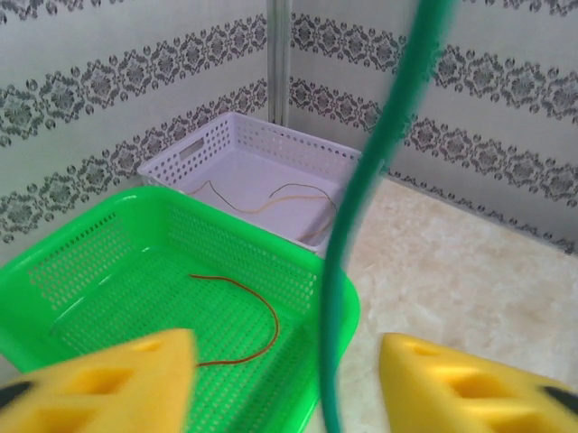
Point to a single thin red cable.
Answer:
[273,312]

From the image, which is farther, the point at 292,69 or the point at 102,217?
the point at 292,69

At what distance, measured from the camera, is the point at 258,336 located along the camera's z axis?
448 millimetres

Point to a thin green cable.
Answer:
[330,343]

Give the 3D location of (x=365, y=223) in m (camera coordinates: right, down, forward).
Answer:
(0.141, 0.006, 0.612)

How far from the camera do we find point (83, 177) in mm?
564

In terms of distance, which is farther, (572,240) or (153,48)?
(572,240)

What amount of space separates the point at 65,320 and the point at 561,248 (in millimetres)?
815

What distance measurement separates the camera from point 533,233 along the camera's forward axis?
2.165 ft

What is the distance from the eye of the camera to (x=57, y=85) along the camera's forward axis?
1.568ft

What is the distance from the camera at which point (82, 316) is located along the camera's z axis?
0.462 m

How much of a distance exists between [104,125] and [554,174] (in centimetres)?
73.9

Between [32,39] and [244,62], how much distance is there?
394 mm

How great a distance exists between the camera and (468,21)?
0.549 metres

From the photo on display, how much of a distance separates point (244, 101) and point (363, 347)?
1.895ft

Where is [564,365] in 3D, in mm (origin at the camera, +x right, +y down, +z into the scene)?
(343, 179, 430)

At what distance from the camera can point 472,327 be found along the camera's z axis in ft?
1.531

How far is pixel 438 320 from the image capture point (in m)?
0.474

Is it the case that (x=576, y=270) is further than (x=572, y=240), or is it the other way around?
(x=572, y=240)
